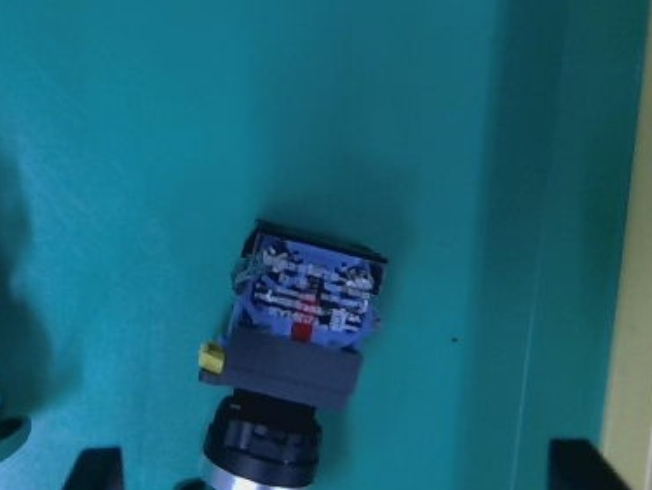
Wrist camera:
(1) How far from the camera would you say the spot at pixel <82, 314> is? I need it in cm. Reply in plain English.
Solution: From the lens, the spot at pixel <82, 314> is about 21.9 cm away.
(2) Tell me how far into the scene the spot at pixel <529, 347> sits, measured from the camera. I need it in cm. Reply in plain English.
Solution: The spot at pixel <529, 347> lies at roughly 23.3 cm from the camera.
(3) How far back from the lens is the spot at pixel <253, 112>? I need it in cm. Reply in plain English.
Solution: From the lens, the spot at pixel <253, 112> is about 21.5 cm away.
